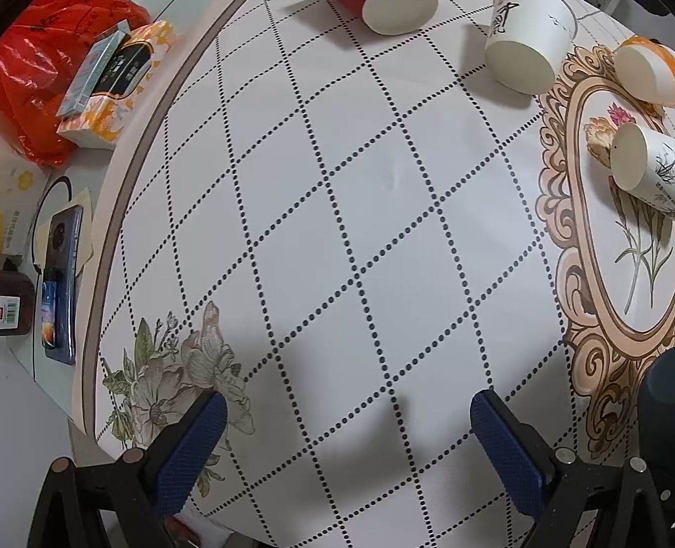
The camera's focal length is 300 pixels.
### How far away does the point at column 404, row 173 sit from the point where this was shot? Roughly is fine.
17 cm

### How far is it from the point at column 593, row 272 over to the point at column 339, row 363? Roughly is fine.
18 cm

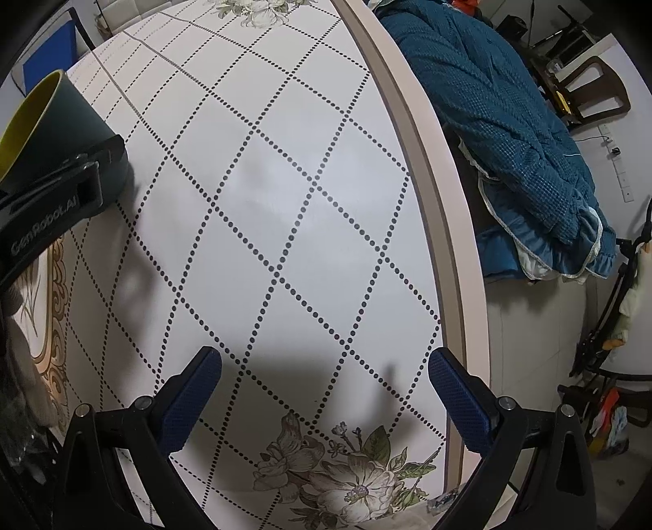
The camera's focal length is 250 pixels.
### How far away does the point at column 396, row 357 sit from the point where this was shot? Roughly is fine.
16 cm

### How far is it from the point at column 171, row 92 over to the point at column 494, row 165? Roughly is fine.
81 cm

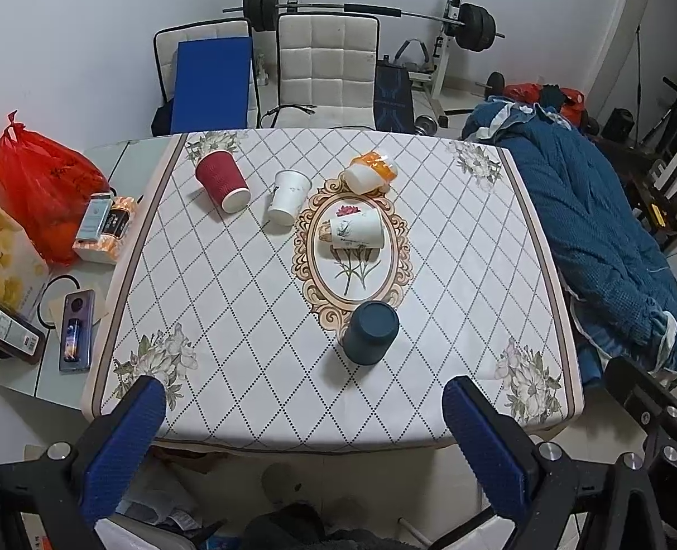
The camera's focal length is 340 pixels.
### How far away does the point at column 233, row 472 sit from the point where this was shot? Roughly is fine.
99 cm

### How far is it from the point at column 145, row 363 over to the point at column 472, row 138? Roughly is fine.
189 cm

